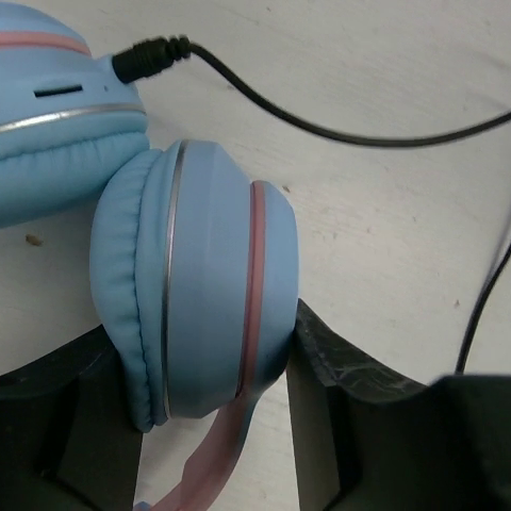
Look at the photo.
Please provide the camera-relative position of the headphones as an (x, y, z) triple in cm, using the convention x right, y down, z forward. Answer: (-0.7, 0.7, 10.0)
Write the position of the black plug relative to the camera as x, y, z, in cm, using the axes x right, y down, z forward. Answer: (-2.2, -5.2, 10.7)
